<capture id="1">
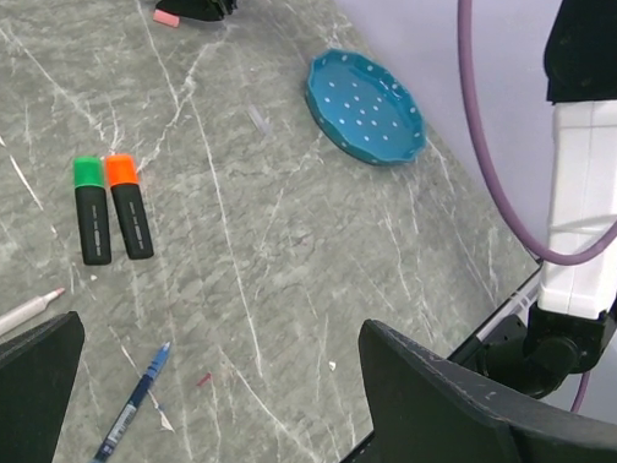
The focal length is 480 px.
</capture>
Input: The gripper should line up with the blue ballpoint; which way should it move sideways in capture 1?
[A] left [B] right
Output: A
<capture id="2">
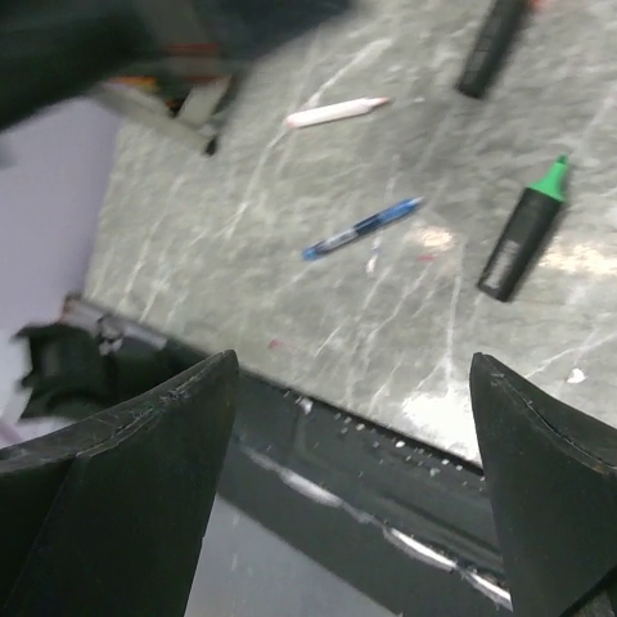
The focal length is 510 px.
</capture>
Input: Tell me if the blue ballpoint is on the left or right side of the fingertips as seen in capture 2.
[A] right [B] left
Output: A
